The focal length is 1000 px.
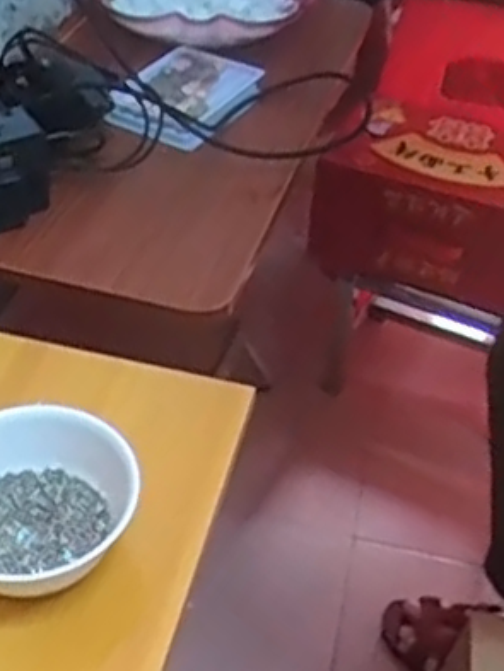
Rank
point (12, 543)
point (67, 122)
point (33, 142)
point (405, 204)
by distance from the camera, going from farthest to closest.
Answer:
point (405, 204) → point (67, 122) → point (33, 142) → point (12, 543)

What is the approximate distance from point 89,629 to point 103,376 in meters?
0.184

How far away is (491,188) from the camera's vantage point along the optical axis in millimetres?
1144

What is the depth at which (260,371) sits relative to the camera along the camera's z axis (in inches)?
53.26

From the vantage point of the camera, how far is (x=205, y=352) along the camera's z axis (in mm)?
1267

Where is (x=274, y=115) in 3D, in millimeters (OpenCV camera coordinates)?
(21, -207, 929)

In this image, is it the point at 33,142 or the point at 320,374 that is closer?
the point at 33,142

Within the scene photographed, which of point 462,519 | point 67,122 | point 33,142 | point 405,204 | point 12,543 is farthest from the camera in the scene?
point 462,519

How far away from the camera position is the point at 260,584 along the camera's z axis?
1.203m

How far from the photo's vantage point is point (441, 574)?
1.174m

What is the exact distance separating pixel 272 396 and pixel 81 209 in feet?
1.976

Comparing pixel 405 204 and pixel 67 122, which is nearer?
pixel 67 122

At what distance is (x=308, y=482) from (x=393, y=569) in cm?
14.4

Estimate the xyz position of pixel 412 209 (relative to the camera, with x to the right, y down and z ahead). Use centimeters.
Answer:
(18.7, -14.7, 116.1)

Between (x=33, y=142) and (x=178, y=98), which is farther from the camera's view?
(x=178, y=98)

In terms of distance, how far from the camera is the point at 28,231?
2.505 feet

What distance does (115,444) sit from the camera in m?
0.582

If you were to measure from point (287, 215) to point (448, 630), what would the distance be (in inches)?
33.64

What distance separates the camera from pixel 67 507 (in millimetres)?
589

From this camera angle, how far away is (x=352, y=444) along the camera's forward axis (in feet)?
4.371

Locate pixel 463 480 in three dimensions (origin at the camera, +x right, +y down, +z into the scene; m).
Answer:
(0.269, 0.182, 1.315)

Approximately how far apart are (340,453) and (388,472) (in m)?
0.065

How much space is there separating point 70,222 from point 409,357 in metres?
0.719
